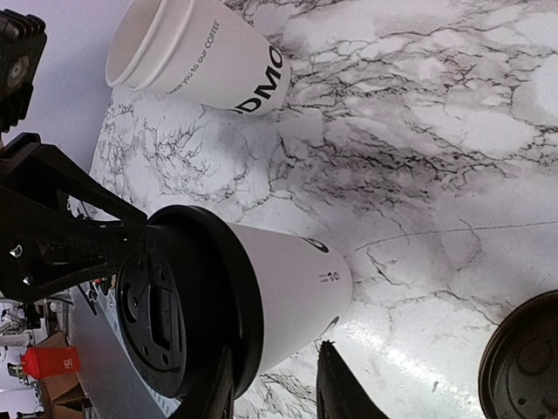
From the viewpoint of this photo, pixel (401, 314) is 15.9 cm away.
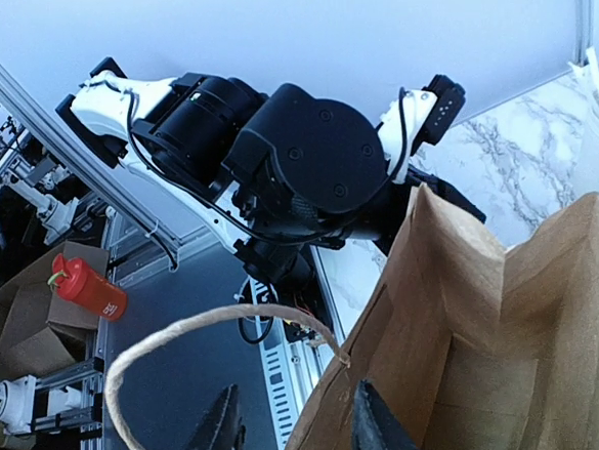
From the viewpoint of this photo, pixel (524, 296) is 18.2 cm away.
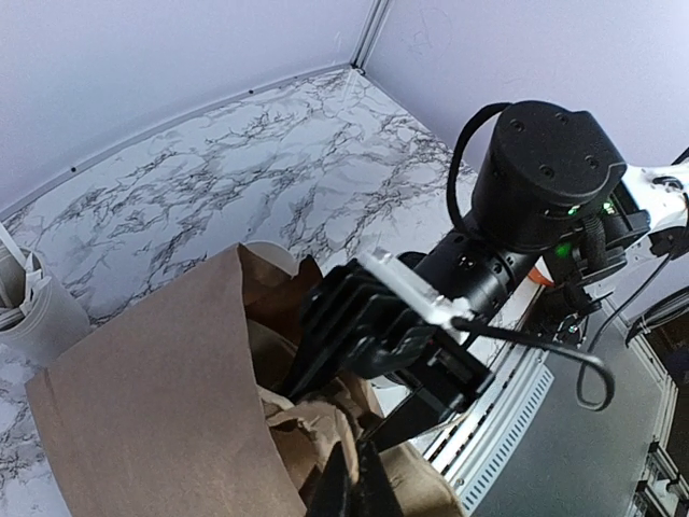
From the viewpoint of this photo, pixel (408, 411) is 16.2 cm away.
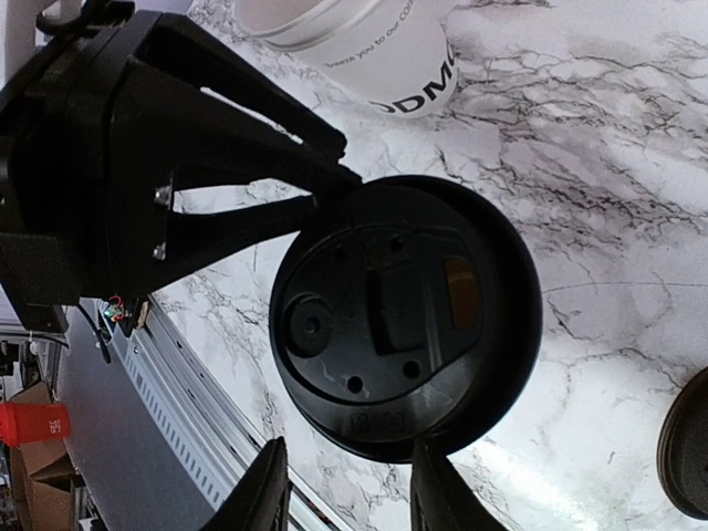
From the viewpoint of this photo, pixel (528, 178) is 19.5 cm away.
